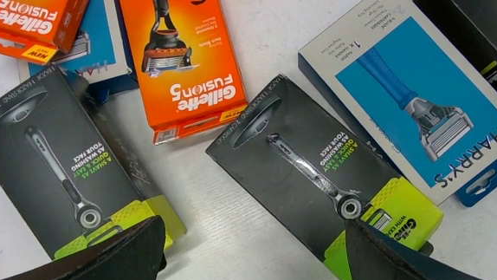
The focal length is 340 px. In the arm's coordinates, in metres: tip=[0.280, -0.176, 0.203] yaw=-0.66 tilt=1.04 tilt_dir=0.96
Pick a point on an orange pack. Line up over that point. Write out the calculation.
Orange pack: at (181, 48)
Going straight down, the gripper lands at: (278, 231)
Error right in the picture ≈ -0.097 m
Error up in the picture ≈ 0.179 m
Picture right, in the arm's axes = (cos(yaw), sin(yaw)) = (cos(-0.66), sin(-0.66)) = (0.790, -0.613)
Picture up, in the arm's axes = (-sin(yaw), cos(yaw)) = (0.613, 0.790)
Move = error right × picture right + error up × picture up = -0.097 × (0.790, -0.613) + 0.179 × (0.613, 0.790) = (0.033, 0.201) m
New position = tip + move = (0.280, -0.176) + (0.033, 0.201) = (0.313, 0.025) m
Length of the move = √(0.033² + 0.201²) = 0.204 m
Lined up already (within 0.02 m)? 0.204 ≥ 0.02, so no
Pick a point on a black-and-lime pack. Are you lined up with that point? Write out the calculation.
Black-and-lime pack: at (313, 173)
Going straight down, the gripper lands at: (278, 231)
Error right in the picture ≈ 0.031 m
Error up in the picture ≈ 0.046 m
Picture right, in the arm's axes = (cos(yaw), sin(yaw)) = (cos(-0.66), sin(-0.66)) = (0.790, -0.613)
Picture up, in the arm's axes = (-sin(yaw), cos(yaw)) = (0.613, 0.790)
Move = error right × picture right + error up × picture up = 0.031 × (0.790, -0.613) + 0.046 × (0.613, 0.790) = (0.053, 0.017) m
New position = tip + move = (0.280, -0.176) + (0.053, 0.017) = (0.333, -0.159) m
Length of the move = √(0.053² + 0.017²) = 0.056 m
Lined up (within 0.02 m)? 0.056 ≥ 0.02, so no
